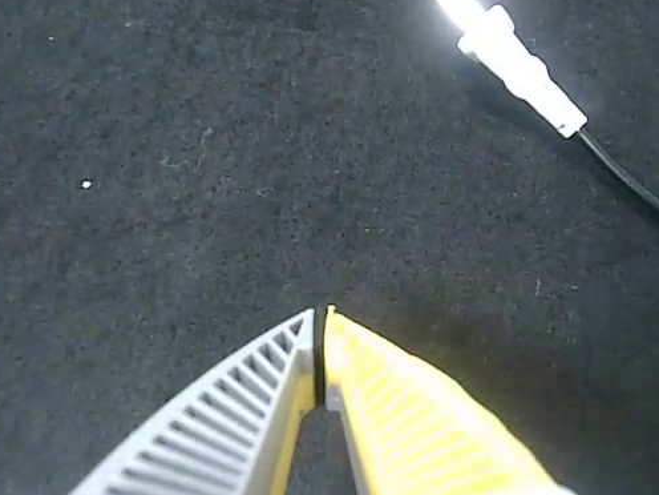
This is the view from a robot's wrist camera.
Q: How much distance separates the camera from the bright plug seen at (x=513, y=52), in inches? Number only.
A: 6.1
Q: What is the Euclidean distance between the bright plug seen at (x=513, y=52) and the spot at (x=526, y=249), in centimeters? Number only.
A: 5.1
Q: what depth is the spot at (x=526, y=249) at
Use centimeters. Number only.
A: 15.7
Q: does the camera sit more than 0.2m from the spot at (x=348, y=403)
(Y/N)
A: N.
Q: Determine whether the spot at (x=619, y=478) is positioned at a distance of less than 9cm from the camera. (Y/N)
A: N.
